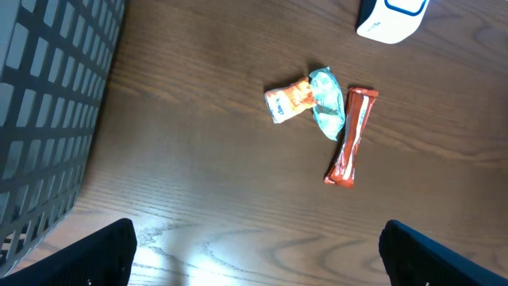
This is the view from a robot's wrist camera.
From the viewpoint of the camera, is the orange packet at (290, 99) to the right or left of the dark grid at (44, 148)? Right
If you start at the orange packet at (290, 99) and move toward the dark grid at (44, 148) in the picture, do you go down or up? Down
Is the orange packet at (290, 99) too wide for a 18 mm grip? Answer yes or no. Yes
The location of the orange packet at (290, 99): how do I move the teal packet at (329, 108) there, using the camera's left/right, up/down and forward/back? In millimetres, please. Left 63 mm, up 12 mm and back 9 mm
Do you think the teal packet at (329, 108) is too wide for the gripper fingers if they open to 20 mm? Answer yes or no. Yes
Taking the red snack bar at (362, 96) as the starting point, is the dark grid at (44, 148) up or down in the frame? Down
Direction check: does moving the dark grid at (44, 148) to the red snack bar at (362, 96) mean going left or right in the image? Right
